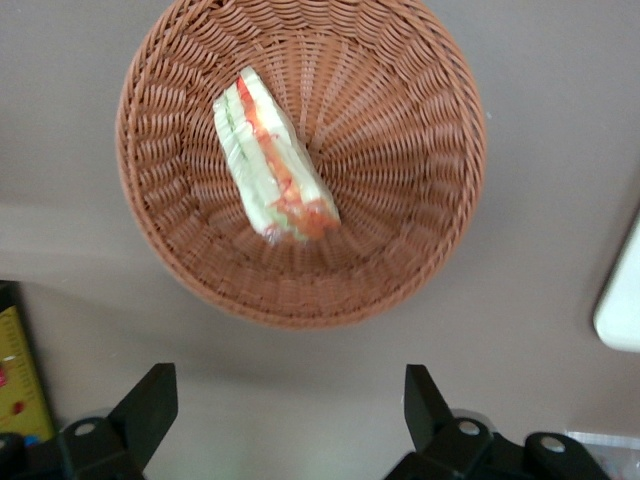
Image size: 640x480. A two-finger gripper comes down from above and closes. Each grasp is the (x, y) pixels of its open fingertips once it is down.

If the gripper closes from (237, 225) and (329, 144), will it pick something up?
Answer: Yes

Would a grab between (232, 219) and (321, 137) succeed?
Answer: Yes

